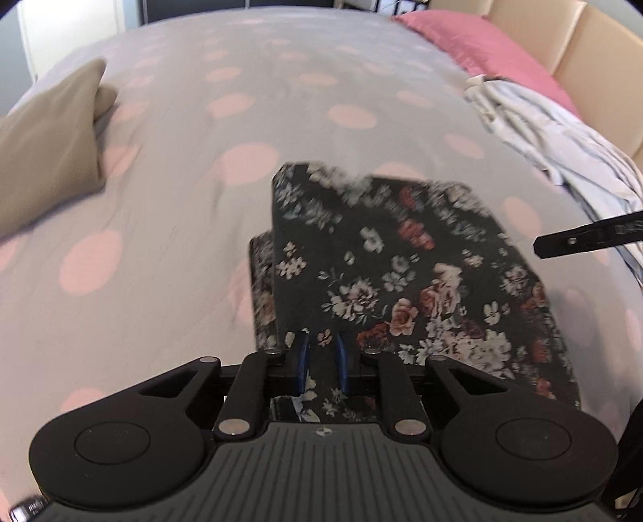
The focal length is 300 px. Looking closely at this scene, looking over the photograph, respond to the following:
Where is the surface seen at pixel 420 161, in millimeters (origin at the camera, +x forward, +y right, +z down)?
(333, 113, -127)

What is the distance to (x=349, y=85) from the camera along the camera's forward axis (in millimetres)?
414

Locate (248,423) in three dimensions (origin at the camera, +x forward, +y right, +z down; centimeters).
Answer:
(6.0, -1.8, 3.6)

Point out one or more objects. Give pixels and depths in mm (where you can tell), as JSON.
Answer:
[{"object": "pink pillow", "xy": [482, 40]}, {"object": "polka-dot bedspread", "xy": [181, 200], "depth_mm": 240}, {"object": "folded beige garment", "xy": [49, 160]}, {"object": "beige headboard", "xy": [582, 48]}, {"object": "crumpled white striped cloth", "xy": [563, 135]}, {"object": "folded black floral garment", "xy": [402, 281]}]

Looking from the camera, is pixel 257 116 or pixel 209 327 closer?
pixel 209 327

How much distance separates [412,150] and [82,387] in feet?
1.356

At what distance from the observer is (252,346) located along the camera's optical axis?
7.17 inches

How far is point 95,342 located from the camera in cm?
16.6

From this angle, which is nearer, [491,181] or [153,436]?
[153,436]

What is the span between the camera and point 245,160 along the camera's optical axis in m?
0.279

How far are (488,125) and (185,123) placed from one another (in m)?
0.468

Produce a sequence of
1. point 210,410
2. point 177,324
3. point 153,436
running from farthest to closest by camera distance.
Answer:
1. point 177,324
2. point 210,410
3. point 153,436

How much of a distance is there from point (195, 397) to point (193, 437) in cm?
1.8

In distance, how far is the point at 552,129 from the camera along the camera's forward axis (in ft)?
1.152

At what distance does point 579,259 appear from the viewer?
0.952 feet

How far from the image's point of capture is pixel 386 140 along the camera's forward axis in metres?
0.344

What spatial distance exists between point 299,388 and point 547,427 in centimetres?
7.4

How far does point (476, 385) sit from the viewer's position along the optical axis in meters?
0.078
